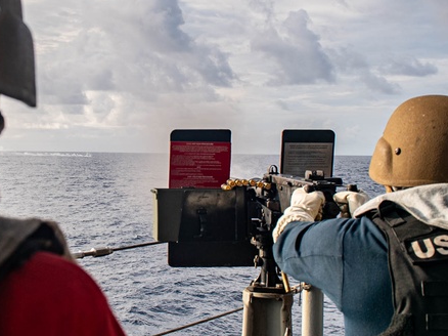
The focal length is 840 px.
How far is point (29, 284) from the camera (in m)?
0.716
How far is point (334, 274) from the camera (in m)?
1.294
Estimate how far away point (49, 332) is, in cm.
70.8
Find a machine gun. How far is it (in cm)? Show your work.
Position in the image: (234, 218)
Edges: (157, 239), (355, 187)
Apparent span = sqrt((355 - 157)^2 + (239 - 187)^2) = 205 px
True span ≈ 39.6 cm
Depth = focal length * true span / apparent span = 840 * 39.6 / 205 = 162.3 cm
